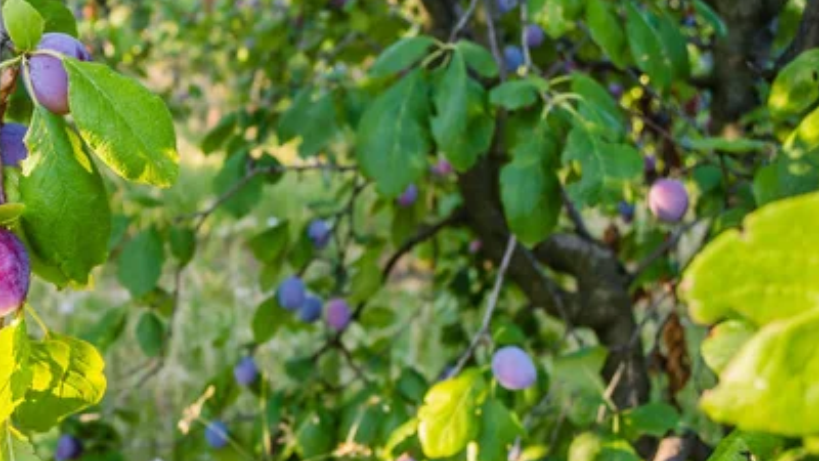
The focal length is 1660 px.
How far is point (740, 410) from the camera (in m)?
0.547
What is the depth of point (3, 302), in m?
0.710
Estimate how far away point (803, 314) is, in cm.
54.1
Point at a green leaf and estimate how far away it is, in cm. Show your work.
Pixel: (62, 203)
Endpoints: (48, 111), (76, 283)
Size in the image = √((76 − 48)² + (283 − 111)²) = 174 px
Real size ≈ 7.7 cm
Distance = focal length × real size ÷ size in the image = 1660 × 7.7 ÷ 174 = 73.5 cm
